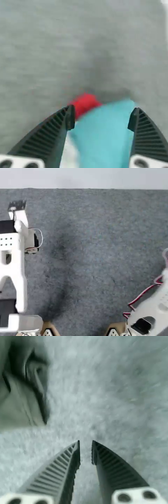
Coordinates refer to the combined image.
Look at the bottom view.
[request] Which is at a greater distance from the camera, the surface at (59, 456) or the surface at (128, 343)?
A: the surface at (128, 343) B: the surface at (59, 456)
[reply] A
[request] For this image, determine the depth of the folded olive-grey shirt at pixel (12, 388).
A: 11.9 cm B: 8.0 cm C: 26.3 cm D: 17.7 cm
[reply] D
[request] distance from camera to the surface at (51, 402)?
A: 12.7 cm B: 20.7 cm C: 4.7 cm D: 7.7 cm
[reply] B
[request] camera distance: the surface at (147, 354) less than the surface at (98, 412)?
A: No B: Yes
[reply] B
